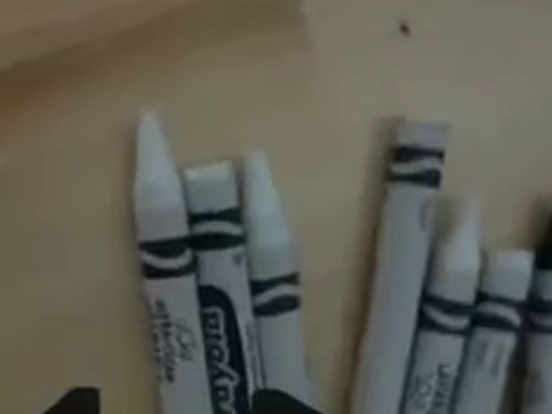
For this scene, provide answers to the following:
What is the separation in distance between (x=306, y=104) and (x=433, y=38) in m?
0.026

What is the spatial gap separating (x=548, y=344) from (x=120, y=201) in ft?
0.274

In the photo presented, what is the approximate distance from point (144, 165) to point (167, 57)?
0.059 feet

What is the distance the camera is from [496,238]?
153mm

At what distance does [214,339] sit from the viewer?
126mm

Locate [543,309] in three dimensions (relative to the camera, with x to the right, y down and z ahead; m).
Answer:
(0.048, 0.019, 0.151)

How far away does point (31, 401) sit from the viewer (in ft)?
0.391

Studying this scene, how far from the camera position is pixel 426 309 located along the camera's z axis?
14.2 cm

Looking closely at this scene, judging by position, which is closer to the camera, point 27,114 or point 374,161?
point 27,114

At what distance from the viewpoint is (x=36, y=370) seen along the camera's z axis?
0.391 feet

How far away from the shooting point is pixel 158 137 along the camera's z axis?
126 millimetres

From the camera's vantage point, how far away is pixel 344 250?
14.0cm

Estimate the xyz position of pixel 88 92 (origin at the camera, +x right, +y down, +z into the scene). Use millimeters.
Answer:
(-30, -18, 121)

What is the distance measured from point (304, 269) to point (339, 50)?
38mm

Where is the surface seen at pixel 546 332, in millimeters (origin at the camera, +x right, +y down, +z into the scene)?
(48, 24, 151)

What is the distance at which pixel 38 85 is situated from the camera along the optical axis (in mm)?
118

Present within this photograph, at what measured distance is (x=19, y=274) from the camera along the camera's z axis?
0.386ft

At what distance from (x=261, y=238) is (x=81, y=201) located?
0.100 ft

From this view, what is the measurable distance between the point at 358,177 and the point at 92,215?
0.156ft

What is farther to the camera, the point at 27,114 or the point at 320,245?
the point at 320,245

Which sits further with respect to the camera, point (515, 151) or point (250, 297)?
point (515, 151)
